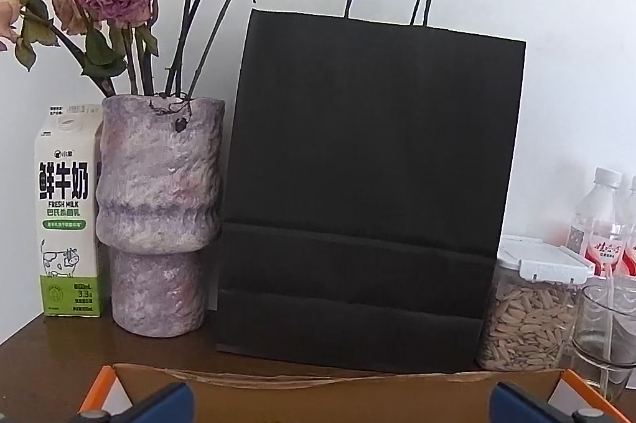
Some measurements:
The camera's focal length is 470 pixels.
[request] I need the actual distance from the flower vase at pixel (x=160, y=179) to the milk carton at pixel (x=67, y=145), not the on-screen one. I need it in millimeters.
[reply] About 130mm
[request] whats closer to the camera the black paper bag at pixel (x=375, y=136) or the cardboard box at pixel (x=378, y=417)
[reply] The cardboard box
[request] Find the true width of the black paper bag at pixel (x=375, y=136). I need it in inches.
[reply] About 9.9in
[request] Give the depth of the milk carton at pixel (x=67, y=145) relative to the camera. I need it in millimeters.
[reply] About 409mm
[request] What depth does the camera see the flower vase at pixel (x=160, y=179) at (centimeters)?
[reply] About 39.3cm
